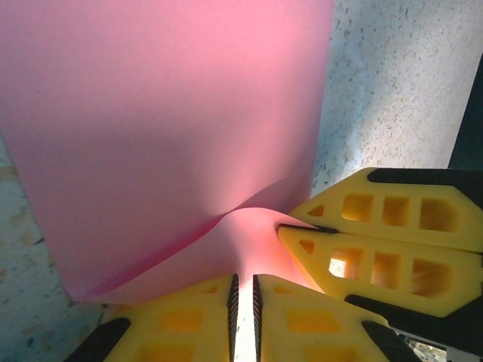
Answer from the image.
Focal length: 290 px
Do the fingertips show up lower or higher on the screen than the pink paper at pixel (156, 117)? lower
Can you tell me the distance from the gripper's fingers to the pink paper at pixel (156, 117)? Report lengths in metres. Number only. 0.059
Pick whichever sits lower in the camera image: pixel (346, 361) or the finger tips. pixel (346, 361)
